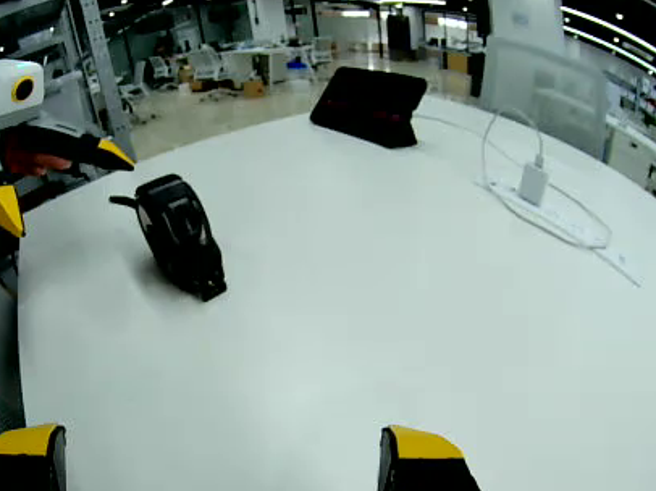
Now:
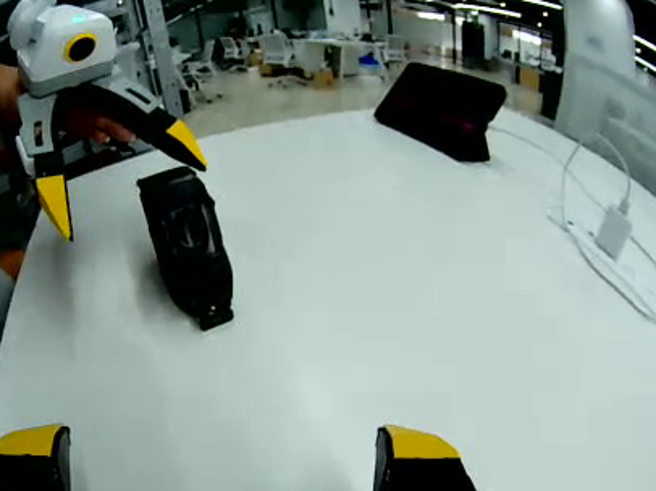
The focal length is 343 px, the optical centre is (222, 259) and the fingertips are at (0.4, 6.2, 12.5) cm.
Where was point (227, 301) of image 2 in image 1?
[221, 276]
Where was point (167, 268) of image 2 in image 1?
[165, 259]
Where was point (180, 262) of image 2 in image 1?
[180, 249]
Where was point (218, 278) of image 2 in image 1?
[212, 258]
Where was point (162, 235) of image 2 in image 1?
[162, 226]
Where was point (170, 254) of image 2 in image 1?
[171, 243]
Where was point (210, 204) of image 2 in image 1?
[197, 201]
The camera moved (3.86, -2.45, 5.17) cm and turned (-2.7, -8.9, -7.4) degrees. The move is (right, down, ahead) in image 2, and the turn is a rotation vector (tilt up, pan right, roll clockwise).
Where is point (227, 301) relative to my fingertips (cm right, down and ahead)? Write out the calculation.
In image 1: (221, 276)
Lens distortion: small
Corrected for the turn = (221, 276) rotated by (2.7, 8.9, 7.4) degrees = (273, 263)
Parallax in x = 273 - 227 = 46 px
Pixels from centre = 273 - 222 = 51 px
Depth = (focal length * move right - pixels from centre * move ahead) / parallax = (343 * 3.86 - 51 * 5.17) / 46 = (1323.98 - 263.67) / 46 = 1060.31 / 46 = 23.1 cm
Right of the camera = (x - centre x) * depth / focal length = (227 - 222) * 23.1 / 343 = 0.3 cm
Down from the camera = (y - centre y) * depth / focal length = (301 - 259) * 23.1 / 343 = 2.8 cm
Offset = (right, down, depth) - fingertips = (0.3, 2.8, 23.1) - (0.4, 6.2, 12.5) = (-0.1, -3.4, 10.6) cm
If I closed now, would that point be between the fingertips? no
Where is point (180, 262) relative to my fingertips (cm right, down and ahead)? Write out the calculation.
In image 1: (180, 249)
Lens distortion: small
Corrected for the turn = (180, 249) rotated by (2.7, 8.9, 7.4) degrees = (236, 231)
Parallax in x = 236 - 180 = 56 px
Pixels from centre = 236 - 222 = 14 px
Depth = (focal length * move right - pixels from centre * move ahead) / parallax = (343 * 3.86 - 14 * 5.17) / 56 = (1323.98 - 72.38) / 56 = 1251.6 / 56 = 22.3 cm
Right of the camera = (x - centre x) * depth / focal length = (180 - 222) * 22.3 / 343 = -2.7 cm
Down from the camera = (y - centre y) * depth / focal length = (262 - 259) * 22.3 / 343 = 0.2 cm
Offset = (right, down, depth) - fingertips = (-2.7, 0.2, 22.3) - (0.4, 6.2, 12.5) = (-3.1, -6.0, 9.8) cm
If I closed now, would that point be between the fingertips? no
